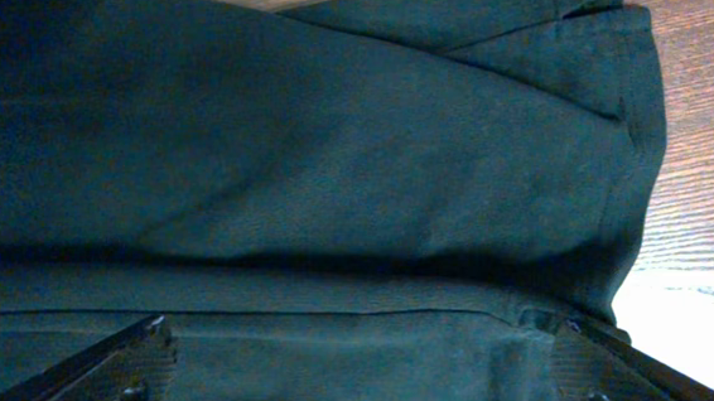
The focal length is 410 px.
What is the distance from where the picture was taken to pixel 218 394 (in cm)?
22.2

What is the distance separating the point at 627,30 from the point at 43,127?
29.7 cm

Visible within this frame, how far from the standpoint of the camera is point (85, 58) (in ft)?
0.682

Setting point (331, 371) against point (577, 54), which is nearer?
point (577, 54)

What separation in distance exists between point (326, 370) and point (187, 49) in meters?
0.179

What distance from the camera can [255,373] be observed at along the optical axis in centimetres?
21.9

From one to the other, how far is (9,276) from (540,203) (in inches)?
10.81

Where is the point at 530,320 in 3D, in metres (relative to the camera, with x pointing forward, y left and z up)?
(0.190, -0.081, -0.056)

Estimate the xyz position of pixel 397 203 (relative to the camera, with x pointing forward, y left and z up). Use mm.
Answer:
(207, -21, -2)

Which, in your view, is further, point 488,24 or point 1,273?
point 1,273

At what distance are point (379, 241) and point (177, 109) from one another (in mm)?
123

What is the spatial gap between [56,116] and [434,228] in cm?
20.5

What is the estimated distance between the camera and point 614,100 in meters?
0.194

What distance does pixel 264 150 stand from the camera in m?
0.208

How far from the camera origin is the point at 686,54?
19.1 centimetres

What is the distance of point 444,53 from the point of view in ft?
0.649

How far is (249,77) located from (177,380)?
165 mm

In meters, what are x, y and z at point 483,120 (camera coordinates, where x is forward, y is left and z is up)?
(0.199, -0.062, 0.039)

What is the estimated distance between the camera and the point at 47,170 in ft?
0.710

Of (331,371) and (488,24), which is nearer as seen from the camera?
(488,24)

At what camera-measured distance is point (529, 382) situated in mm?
209
